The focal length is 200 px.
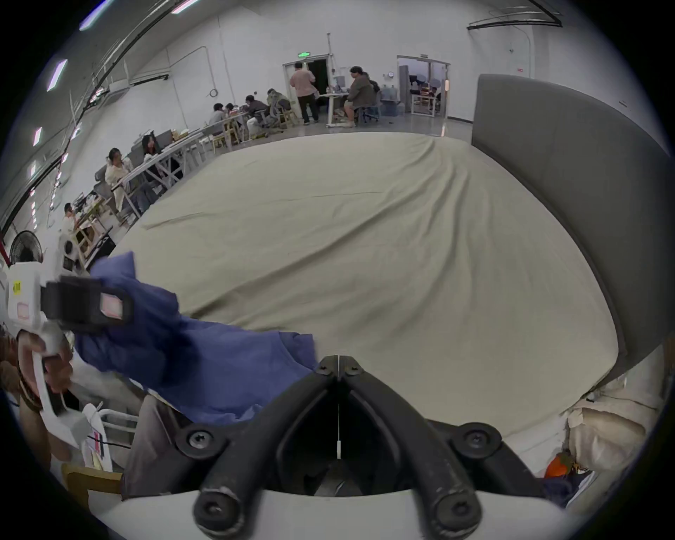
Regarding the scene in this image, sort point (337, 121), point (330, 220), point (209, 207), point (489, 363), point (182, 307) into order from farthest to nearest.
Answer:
point (337, 121), point (209, 207), point (330, 220), point (182, 307), point (489, 363)

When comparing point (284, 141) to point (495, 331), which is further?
point (284, 141)

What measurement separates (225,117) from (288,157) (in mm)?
4522

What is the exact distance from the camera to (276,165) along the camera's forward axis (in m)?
0.78

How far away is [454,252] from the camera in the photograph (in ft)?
1.16

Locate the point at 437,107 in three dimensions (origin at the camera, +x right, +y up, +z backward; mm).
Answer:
(3356, 5477, -4679)

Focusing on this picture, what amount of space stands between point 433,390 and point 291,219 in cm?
45.7

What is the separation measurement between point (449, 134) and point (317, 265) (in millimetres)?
4857

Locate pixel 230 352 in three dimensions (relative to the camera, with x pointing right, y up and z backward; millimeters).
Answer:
(-162, -124, -258)

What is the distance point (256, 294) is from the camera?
1.100 feet

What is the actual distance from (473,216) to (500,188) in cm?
30.7

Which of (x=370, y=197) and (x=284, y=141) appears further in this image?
(x=284, y=141)

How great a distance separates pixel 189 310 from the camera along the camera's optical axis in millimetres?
321

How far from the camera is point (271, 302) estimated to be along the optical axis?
322 millimetres

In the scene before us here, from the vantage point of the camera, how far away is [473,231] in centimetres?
39.0

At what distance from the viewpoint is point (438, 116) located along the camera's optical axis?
4815 mm

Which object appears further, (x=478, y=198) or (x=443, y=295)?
(x=478, y=198)

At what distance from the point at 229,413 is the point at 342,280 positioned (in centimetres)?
26.0

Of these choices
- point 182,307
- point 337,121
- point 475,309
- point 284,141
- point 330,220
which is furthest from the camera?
point 337,121

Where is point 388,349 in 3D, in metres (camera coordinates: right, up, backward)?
(0.070, -0.110, -0.257)

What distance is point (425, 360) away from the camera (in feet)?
0.79

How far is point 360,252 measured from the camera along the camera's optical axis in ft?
1.24

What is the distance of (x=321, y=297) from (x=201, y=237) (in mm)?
419
